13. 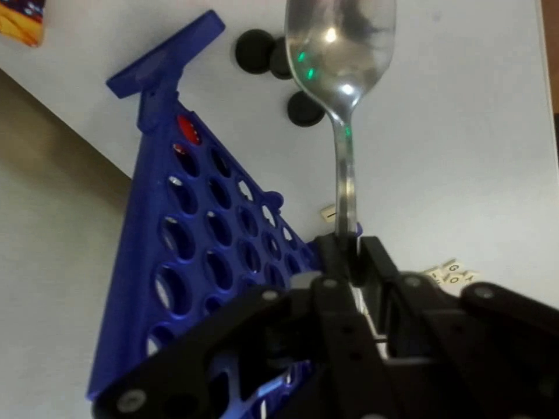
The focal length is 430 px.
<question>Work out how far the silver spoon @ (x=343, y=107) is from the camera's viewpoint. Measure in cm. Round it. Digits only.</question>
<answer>14</answer>
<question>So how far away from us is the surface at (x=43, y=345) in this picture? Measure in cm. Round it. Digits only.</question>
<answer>31</answer>
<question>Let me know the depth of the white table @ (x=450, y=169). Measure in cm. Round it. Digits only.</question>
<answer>41</answer>
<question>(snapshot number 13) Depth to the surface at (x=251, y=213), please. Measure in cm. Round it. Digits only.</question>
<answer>30</answer>
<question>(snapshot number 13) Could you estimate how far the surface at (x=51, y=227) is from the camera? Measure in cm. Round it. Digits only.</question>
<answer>35</answer>
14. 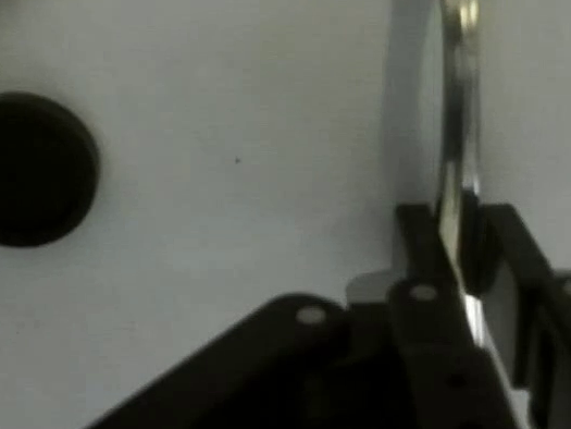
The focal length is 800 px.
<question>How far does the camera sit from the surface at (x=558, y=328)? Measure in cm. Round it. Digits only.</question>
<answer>12</answer>
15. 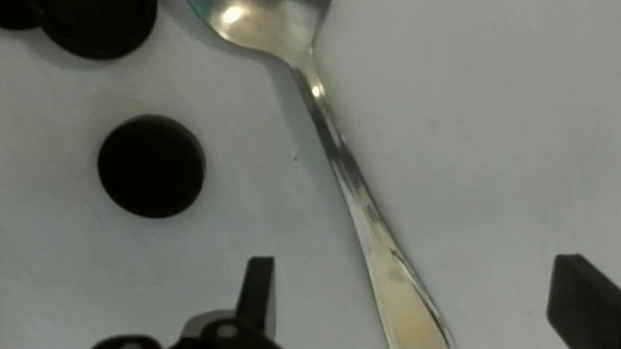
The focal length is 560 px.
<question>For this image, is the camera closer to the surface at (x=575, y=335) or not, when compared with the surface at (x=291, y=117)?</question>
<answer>Yes.</answer>
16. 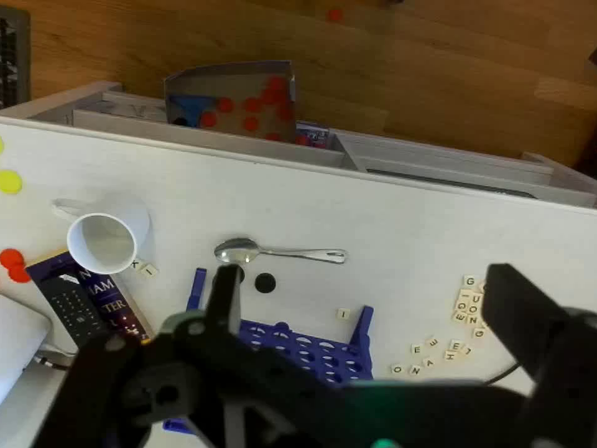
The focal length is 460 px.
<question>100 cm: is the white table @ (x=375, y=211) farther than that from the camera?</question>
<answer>No.</answer>
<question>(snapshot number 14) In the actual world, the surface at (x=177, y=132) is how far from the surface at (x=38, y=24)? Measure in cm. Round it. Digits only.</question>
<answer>3</answer>
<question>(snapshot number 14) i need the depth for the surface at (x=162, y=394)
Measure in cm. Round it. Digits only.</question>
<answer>10</answer>
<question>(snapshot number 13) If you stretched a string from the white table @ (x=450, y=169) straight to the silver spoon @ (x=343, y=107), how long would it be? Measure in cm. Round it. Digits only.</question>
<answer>31</answer>
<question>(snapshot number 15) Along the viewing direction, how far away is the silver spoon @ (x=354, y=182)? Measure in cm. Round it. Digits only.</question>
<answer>18</answer>
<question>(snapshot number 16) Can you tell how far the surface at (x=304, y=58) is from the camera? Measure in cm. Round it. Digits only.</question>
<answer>113</answer>
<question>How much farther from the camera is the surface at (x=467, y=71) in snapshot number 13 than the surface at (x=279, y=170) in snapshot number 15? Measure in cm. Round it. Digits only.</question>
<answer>17</answer>
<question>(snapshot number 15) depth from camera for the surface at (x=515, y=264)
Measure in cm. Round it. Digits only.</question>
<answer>19</answer>
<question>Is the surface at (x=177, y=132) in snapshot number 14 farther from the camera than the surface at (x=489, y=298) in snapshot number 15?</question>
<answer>No.</answer>
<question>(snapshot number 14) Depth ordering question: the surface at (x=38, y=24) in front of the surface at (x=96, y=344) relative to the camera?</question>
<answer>Yes.</answer>
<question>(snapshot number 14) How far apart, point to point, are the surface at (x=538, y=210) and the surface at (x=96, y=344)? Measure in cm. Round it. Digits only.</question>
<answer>10</answer>
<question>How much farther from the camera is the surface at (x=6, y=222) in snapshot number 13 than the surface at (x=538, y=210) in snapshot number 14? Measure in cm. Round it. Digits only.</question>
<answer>15</answer>
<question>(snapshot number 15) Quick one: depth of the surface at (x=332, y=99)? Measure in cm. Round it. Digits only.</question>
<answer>17</answer>
